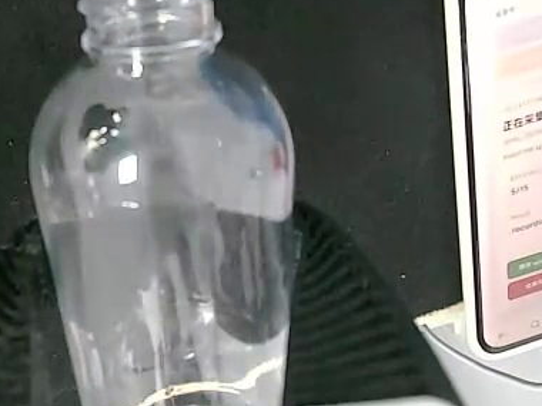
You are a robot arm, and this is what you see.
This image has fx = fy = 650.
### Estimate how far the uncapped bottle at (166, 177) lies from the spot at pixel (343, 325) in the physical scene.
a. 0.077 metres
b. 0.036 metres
b

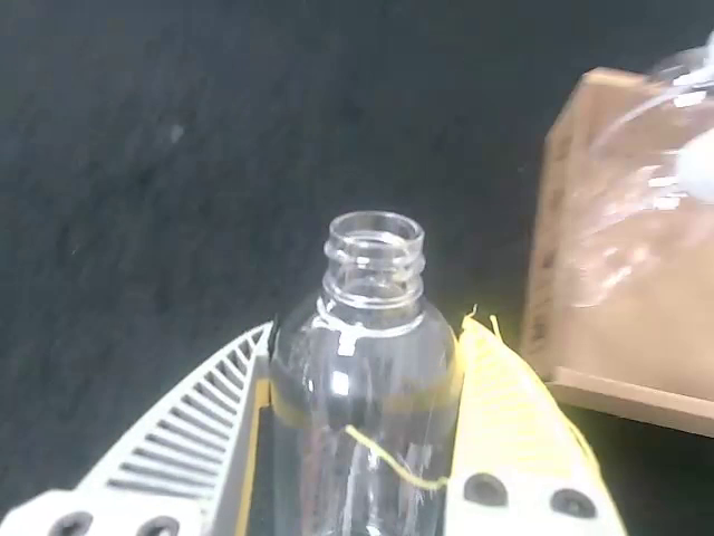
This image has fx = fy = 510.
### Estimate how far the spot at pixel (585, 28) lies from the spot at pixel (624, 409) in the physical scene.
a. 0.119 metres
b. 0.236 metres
b

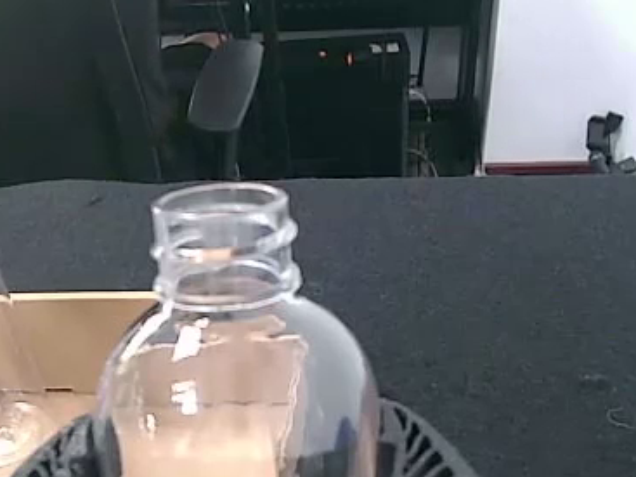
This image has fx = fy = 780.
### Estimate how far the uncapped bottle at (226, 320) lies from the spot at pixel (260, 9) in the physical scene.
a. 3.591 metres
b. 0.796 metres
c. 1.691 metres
c

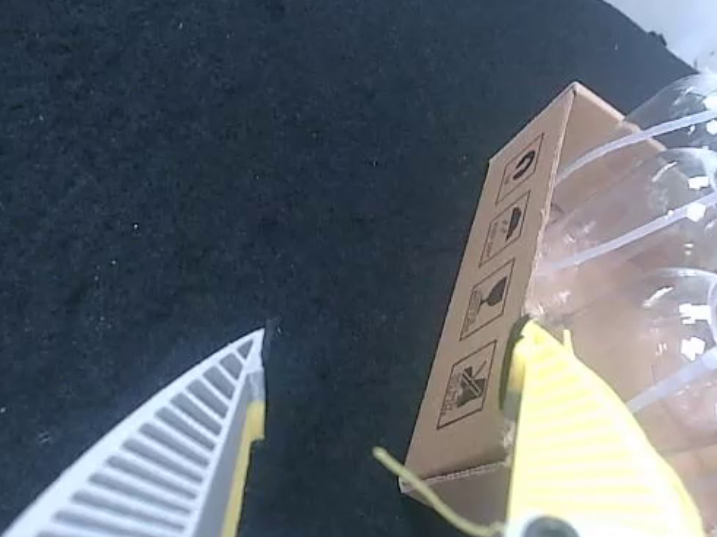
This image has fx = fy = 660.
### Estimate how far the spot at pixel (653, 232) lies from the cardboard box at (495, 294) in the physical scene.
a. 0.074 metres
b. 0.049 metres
b

